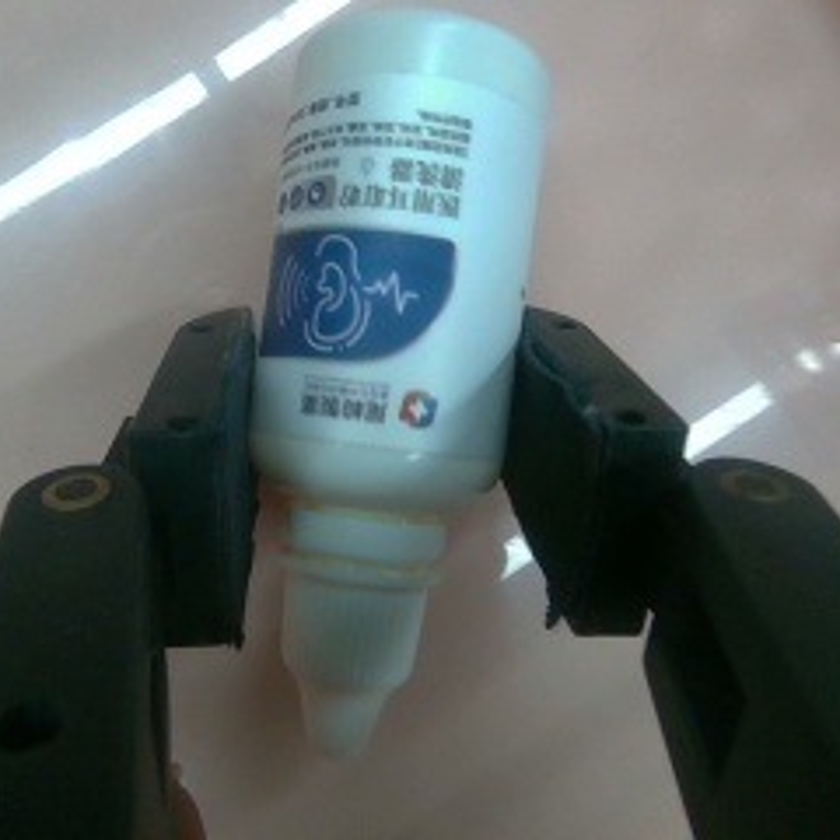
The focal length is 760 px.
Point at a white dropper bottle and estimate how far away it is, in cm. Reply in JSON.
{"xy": [411, 166], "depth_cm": 8.0}
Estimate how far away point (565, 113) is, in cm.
11.1
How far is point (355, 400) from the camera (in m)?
0.085
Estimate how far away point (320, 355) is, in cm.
8.7
